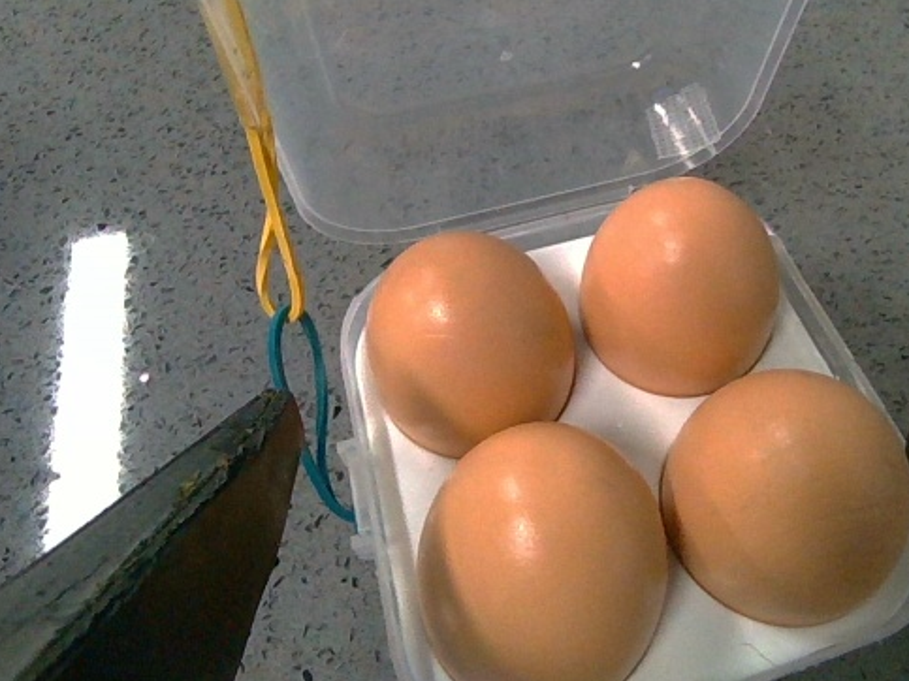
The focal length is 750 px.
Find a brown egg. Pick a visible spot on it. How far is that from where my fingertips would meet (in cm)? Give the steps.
Where the fingertips would meet: pixel (591, 414), depth ≈ 10.0 cm
Brown egg: pixel (787, 491), depth ≈ 11.7 cm
Forward = object depth - fingertip depth = 11.7 - 10.0 = 1.7 cm
Right of the fingertips ≈ 3.2 cm
Down from the fingertips ≈ 1.6 cm
Straight-line distance = sqrt(forward^2 + right^2 + down^2) = sqrt(1.7^2 + 3.2^2 + 1.6^2) = 4.0 cm
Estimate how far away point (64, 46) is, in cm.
28.8
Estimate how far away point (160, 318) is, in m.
0.210
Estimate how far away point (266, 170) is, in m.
0.129
